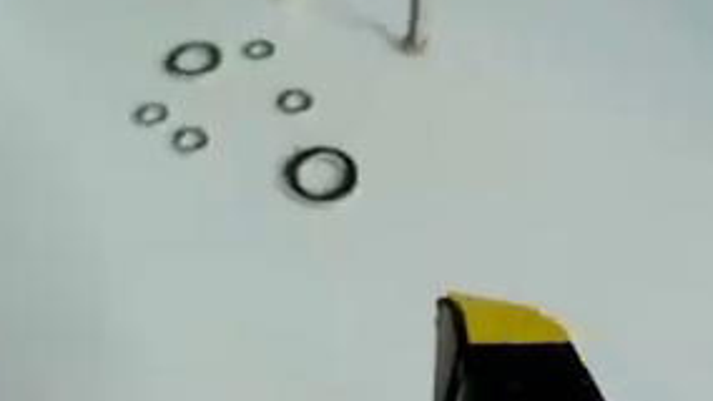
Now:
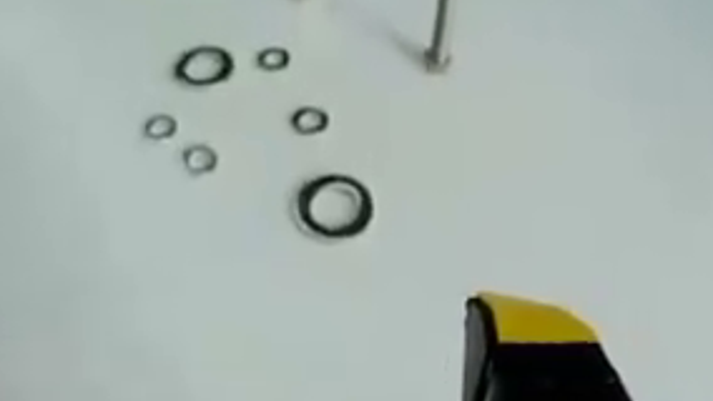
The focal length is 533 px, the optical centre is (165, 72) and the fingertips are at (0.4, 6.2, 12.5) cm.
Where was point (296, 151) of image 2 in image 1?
[282, 128]
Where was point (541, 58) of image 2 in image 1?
[513, 38]
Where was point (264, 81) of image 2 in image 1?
[251, 69]
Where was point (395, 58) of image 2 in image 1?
[375, 45]
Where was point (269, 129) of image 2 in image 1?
[256, 110]
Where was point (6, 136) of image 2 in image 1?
[6, 129]
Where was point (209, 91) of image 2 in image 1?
[199, 80]
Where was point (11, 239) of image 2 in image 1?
[13, 222]
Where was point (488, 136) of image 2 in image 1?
[464, 107]
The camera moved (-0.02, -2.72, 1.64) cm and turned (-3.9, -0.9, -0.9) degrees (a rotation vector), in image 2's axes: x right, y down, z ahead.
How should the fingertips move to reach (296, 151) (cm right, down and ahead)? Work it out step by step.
Same point in image 1: (282, 128)
Lens distortion: small
Without the rotation = (282, 128) rotated by (3.9, 0.9, 0.9) degrees = (290, 94)
Parallax in y = 94 - 151 = -57 px
Pixels from centre = 94 - 72 = 22 px
Depth = (focal length * move down - pixels from centre * move ahead) / parallax = (533 * (-2.72) - 22 * 1.64) / (-57) = (-1449.76 - 36.08) / (-57) = -1485.84 / (-57) = 26.1 cm
Right of the camera: about 6.6 cm
Down from the camera: about 4.0 cm
From the fingertips = (right, down, depth) - fingertips = (6.6, 4.0, 26.1) - (0.4, 6.2, 12.5) = (6.2, -2.2, 13.6) cm
Would the fingertips close on that exact spot? no
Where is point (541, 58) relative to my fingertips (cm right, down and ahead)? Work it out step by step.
Same point in image 1: (513, 38)
Lens distortion: large, but it has little effect on this depth
Without the rotation = (513, 38) rotated by (3.9, 0.9, 0.9) degrees = (528, 6)
Parallax in y = 6 - 58 = -52 px
Pixels from centre = 6 - 72 = -66 px
Depth = (focal length * move down - pixels from centre * move ahead) / parallax = (533 * (-2.72) - (-66) * 1.64) / (-52) = (-1449.76 - (-108.24)) / (-52) = -1341.52 / (-52) = 25.8 cm
Right of the camera: about 22.1 cm
Down from the camera: about -0.8 cm
From the fingertips = (right, down, depth) - fingertips = (22.1, -0.8, 25.8) - (0.4, 6.2, 12.5) = (21.7, -7.0, 13.3) cm
Would the fingertips close on that exact spot? no
